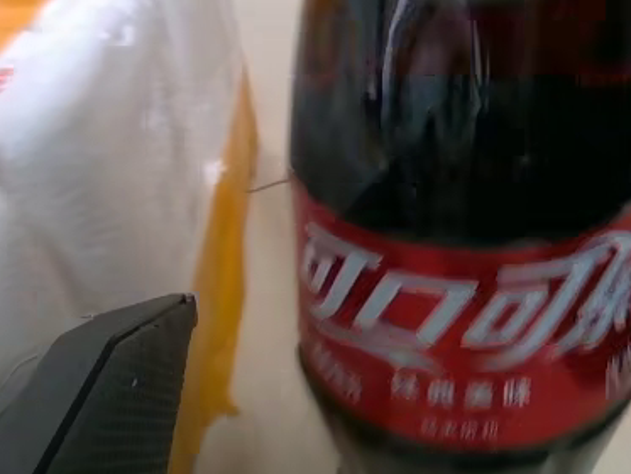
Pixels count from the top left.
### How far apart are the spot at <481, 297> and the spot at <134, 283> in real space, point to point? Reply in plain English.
Straight line: 7.7 cm.

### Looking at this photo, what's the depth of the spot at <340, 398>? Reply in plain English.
About 9.7 cm from the camera.

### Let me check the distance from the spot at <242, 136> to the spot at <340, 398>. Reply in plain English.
Estimated: 15.8 cm.

